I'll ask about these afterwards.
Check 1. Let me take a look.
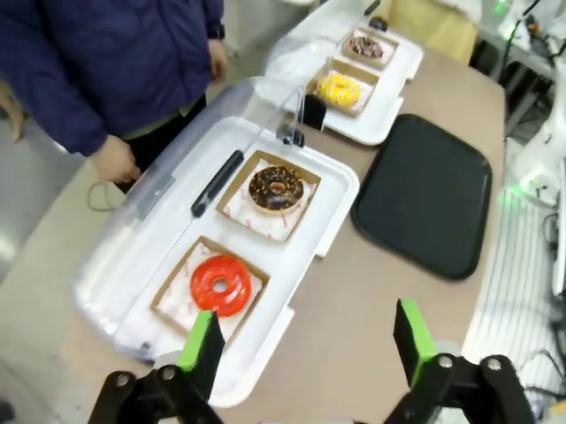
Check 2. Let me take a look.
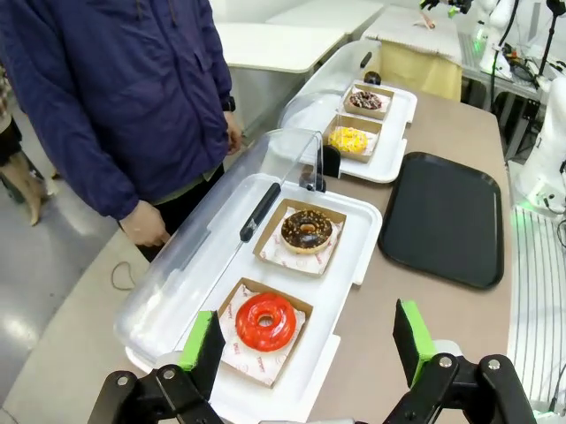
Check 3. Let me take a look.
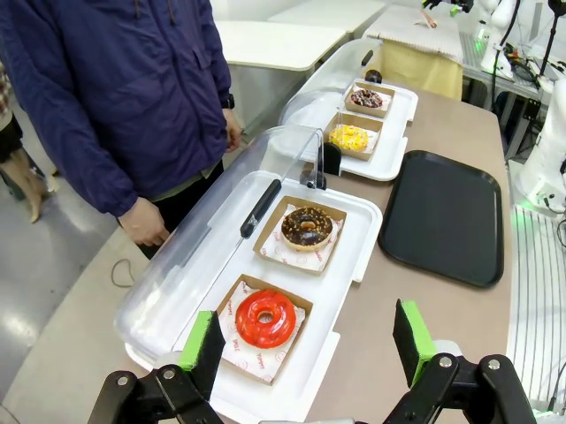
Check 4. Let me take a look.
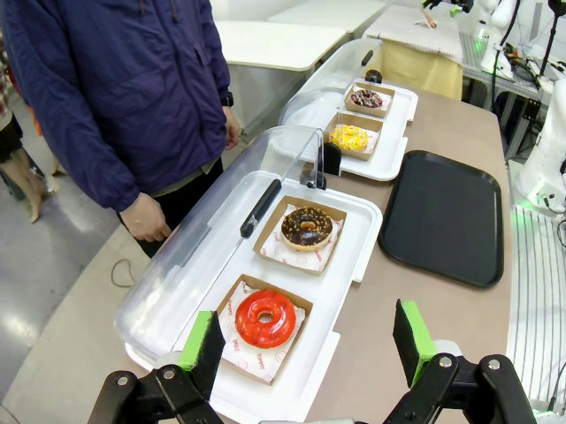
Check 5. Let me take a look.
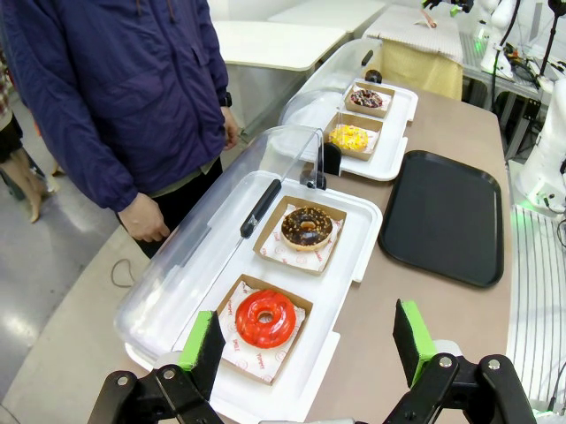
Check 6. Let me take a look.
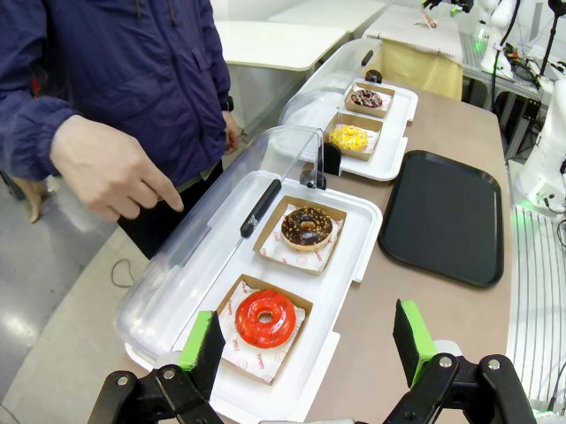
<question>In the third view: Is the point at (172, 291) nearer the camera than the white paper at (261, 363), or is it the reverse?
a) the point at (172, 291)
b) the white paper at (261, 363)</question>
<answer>b</answer>
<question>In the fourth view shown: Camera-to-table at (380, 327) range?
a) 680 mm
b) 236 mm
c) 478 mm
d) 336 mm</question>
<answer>c</answer>
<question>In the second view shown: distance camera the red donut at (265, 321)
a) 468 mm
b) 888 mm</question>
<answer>a</answer>
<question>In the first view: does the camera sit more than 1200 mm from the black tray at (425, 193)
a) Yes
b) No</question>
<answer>b</answer>
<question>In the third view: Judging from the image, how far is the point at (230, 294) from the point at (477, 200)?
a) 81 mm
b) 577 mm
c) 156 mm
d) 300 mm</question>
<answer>b</answer>
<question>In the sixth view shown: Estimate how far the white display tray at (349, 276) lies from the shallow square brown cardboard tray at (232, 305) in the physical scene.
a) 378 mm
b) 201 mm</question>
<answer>b</answer>
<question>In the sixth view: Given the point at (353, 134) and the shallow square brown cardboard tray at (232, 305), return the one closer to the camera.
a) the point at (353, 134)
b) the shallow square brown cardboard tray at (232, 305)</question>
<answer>b</answer>
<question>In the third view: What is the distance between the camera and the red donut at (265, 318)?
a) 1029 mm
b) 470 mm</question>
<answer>b</answer>
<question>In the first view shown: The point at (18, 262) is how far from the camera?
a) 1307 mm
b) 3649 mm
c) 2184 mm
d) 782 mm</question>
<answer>a</answer>
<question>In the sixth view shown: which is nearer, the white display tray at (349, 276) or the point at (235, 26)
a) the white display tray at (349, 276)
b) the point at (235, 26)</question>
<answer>a</answer>
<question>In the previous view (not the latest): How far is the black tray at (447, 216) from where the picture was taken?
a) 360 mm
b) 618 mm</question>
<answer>b</answer>
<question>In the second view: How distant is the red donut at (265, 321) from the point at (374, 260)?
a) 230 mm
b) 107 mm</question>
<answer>a</answer>
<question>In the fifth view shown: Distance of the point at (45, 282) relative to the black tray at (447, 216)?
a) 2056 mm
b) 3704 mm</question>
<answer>a</answer>
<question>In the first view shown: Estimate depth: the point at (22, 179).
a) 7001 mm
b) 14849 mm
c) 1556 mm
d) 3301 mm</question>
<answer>c</answer>
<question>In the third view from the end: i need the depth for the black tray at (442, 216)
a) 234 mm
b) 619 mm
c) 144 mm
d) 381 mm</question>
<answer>b</answer>
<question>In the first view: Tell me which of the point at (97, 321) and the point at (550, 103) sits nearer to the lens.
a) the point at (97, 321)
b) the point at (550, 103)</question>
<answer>a</answer>
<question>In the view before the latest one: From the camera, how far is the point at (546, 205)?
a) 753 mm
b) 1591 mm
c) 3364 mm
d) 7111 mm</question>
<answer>a</answer>
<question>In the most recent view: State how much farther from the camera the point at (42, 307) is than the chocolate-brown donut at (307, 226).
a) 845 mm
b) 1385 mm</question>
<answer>a</answer>
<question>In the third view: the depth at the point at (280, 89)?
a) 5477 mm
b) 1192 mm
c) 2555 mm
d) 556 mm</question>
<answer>c</answer>
